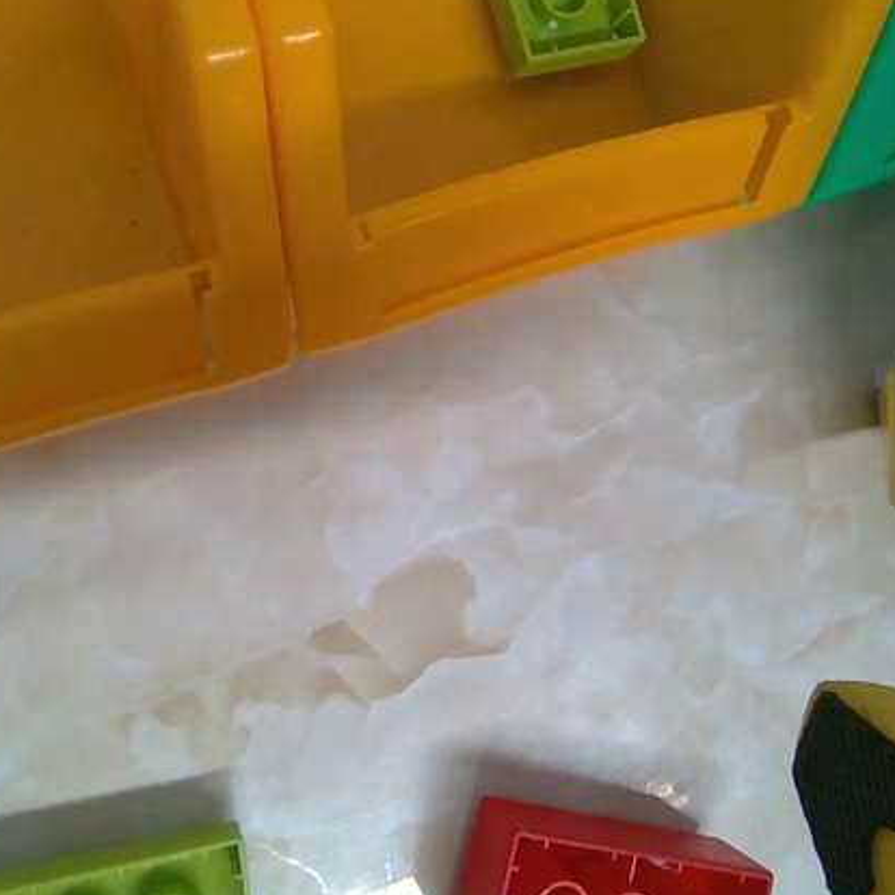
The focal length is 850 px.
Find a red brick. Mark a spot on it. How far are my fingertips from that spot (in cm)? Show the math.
Where the fingertips would meet: pixel (377, 719), depth ≈ 9.4 cm
Red brick: pixel (612, 867), depth ≈ 18.2 cm
Ahead = object depth - fingertip depth = 18.2 - 9.4 = 8.8 cm
Right of the fingertips ≈ 5.2 cm
Down from the fingertips ≈ 6.5 cm
Straight-line distance = sqrt(ahead^2 + right^2 + down^2) = sqrt(8.8^2 + 5.2^2 + 6.5^2) = 12.1 cm
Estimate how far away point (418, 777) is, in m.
0.192
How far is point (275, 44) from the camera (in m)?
0.116
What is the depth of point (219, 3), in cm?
11.4
